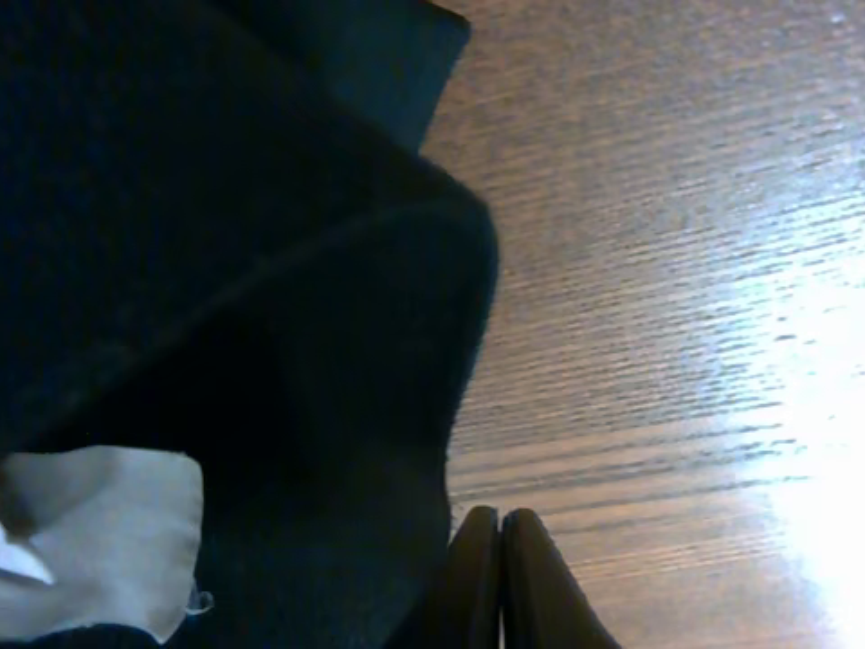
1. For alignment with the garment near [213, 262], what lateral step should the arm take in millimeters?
left by 37 mm
